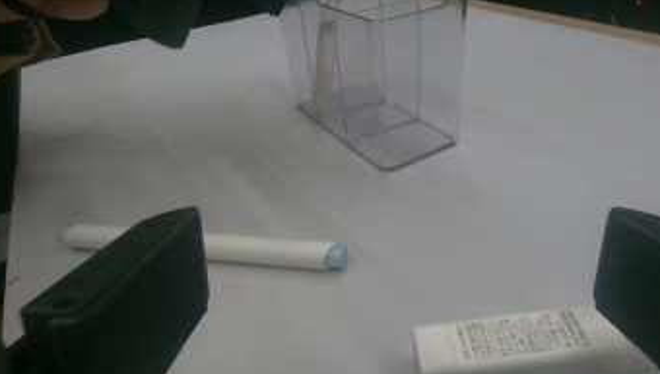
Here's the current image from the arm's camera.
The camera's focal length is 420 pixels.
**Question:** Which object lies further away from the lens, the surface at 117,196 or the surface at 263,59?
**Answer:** The surface at 263,59

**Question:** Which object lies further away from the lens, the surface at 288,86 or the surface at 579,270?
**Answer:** The surface at 288,86

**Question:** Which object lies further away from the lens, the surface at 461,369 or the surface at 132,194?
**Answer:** The surface at 132,194

